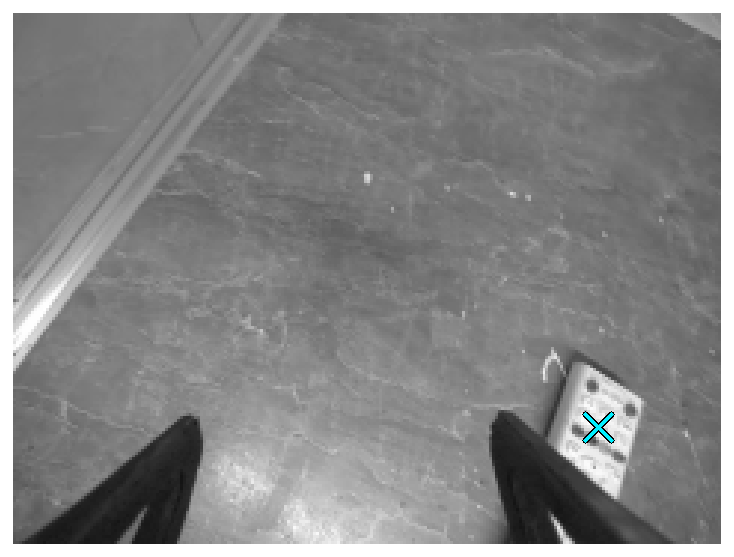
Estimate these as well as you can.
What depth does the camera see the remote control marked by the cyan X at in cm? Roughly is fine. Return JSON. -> {"result_cm": 21}
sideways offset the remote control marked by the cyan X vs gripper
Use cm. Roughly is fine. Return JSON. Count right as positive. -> {"right_cm": 18}
